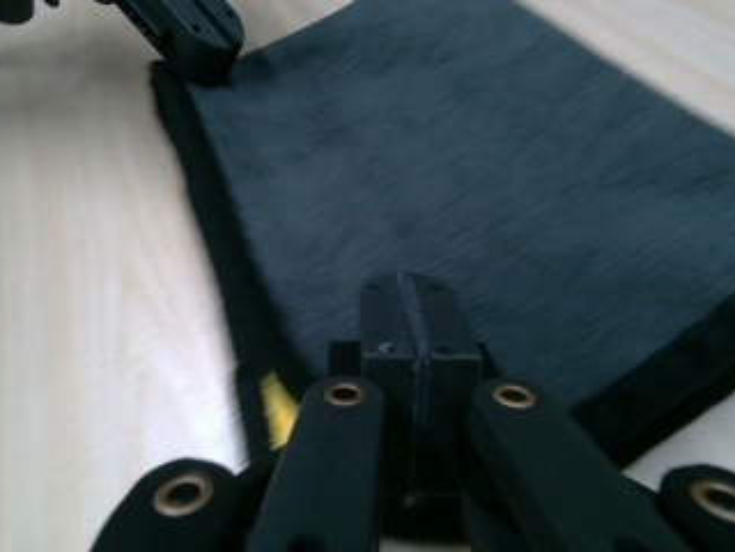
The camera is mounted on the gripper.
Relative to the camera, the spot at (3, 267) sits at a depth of 18.9 centimeters.
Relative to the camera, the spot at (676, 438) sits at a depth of 9.6 centimeters.
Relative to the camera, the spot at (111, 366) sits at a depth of 15.5 centimeters.
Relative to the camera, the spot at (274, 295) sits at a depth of 15.9 centimeters.
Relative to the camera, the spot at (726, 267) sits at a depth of 12.4 centimeters.
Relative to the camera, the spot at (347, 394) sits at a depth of 7.2 centimeters.
